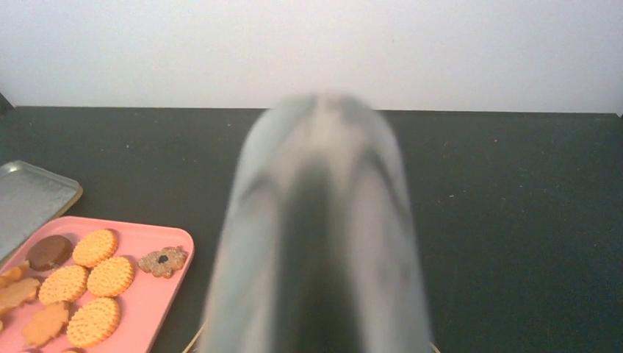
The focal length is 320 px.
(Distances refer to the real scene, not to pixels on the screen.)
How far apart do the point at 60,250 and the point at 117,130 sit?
259mm

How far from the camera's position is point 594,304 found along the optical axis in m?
0.30

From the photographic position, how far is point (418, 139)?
479mm

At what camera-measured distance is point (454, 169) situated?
1.414ft

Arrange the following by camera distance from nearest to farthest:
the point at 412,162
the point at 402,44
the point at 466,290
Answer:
the point at 466,290 → the point at 412,162 → the point at 402,44

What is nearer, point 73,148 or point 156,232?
point 156,232

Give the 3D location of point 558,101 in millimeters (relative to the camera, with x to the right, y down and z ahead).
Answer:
(403, -122, 506)

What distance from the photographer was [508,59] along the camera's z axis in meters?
0.47

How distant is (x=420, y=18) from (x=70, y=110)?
26.00 inches

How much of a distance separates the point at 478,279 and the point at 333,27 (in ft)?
1.26

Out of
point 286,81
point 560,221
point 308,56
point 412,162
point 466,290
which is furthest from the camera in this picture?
point 286,81

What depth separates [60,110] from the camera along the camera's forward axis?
0.63 m

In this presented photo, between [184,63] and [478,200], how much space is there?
0.51 metres

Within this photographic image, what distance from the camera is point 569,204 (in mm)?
376

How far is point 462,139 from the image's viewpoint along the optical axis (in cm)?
47.1

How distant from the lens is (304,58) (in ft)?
1.69

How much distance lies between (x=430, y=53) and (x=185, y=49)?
1.295 feet

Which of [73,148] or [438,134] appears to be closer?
[438,134]

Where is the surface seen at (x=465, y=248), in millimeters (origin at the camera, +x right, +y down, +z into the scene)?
(173, 78, 348)

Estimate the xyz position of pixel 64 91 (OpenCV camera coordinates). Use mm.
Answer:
(-490, -173, 632)

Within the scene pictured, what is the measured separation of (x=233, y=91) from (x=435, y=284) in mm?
454

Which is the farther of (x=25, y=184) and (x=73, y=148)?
(x=73, y=148)

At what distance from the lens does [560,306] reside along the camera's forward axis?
298 mm
